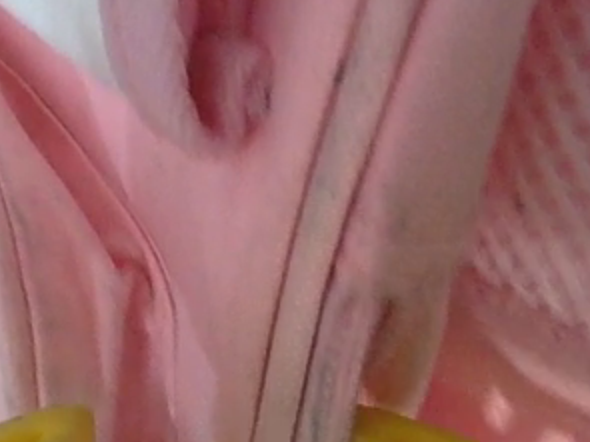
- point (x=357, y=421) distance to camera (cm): 8.6
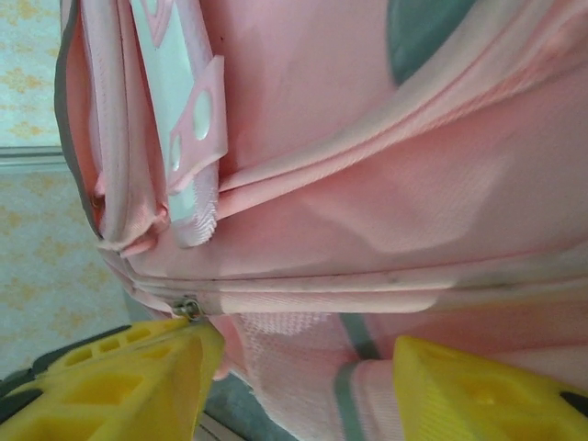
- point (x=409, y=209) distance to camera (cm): 8.8
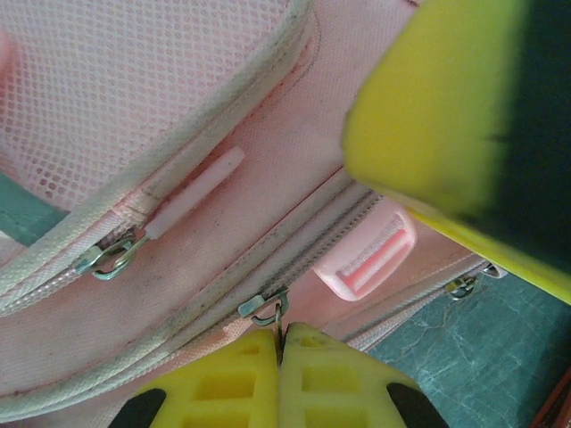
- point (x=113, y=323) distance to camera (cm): 9.9
